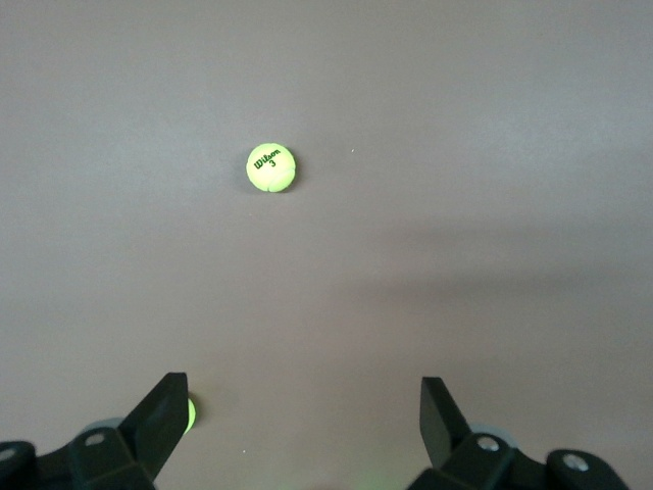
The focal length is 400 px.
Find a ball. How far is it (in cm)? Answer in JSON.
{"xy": [270, 162], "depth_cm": 53.8}
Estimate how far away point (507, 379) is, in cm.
65.7
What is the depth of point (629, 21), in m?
0.576
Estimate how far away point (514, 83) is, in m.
0.585
